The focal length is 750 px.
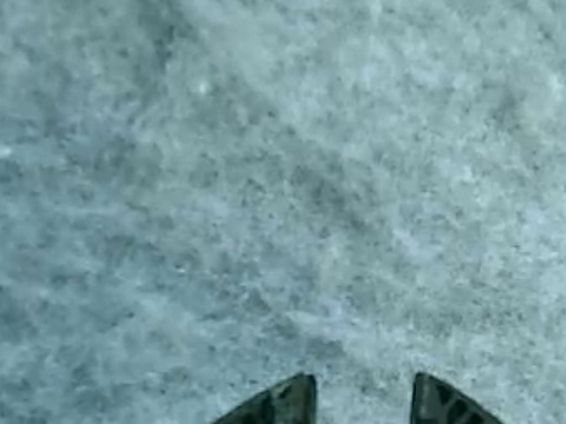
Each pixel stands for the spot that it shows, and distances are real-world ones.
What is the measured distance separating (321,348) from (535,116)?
0.068m

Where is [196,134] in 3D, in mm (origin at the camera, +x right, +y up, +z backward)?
(-16, 14, -145)

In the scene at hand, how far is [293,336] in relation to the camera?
0.139 meters

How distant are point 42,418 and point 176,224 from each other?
39 millimetres

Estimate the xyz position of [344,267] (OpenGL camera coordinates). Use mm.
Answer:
(12, -11, -144)

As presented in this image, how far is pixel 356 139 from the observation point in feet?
0.491

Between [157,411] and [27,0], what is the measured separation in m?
0.077

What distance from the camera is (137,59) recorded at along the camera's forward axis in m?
0.146

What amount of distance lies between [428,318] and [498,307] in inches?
0.60

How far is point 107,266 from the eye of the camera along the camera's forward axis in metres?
0.137

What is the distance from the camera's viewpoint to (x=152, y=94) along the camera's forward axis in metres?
0.145

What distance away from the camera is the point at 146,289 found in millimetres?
137

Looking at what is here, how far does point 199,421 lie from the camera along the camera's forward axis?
134 millimetres

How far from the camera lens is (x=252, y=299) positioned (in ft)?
0.458

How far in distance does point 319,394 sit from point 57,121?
0.222ft

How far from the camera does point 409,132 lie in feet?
0.498

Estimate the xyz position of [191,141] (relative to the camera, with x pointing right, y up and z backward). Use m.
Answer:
(-0.017, 0.013, -0.144)

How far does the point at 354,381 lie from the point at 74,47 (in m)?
0.079
